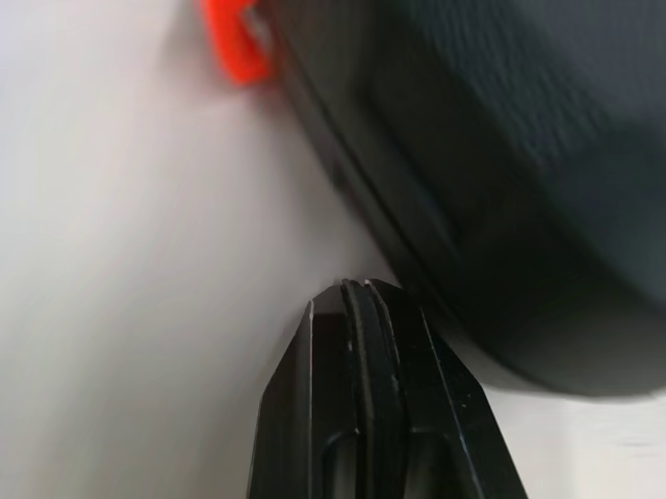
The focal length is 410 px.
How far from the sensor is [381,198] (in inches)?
2.81

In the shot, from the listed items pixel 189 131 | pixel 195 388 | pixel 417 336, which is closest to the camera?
pixel 417 336

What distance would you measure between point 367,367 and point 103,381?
62mm

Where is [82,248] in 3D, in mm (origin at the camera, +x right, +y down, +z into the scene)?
(-61, 1, 101)

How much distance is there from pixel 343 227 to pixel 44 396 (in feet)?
0.247

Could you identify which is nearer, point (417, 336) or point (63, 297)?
point (417, 336)

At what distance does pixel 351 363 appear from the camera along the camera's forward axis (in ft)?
0.202

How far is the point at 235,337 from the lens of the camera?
92 mm

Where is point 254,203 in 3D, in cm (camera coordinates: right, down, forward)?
(-1.9, -1.1, 10.5)

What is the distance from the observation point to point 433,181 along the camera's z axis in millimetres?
61

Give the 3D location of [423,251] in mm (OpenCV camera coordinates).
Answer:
(15, 1, 67)

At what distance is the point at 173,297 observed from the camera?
3.77 inches

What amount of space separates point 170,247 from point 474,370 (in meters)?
0.074

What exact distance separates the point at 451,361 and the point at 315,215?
0.170 feet

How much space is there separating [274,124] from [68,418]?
85 millimetres

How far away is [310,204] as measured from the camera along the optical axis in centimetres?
10.4

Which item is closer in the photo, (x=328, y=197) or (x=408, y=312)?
(x=408, y=312)

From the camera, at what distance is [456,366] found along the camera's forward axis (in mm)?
63

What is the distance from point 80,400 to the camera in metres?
0.086

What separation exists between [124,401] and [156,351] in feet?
0.038

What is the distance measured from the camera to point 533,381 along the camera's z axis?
0.230 feet

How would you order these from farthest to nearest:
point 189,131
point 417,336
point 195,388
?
point 189,131 > point 195,388 > point 417,336
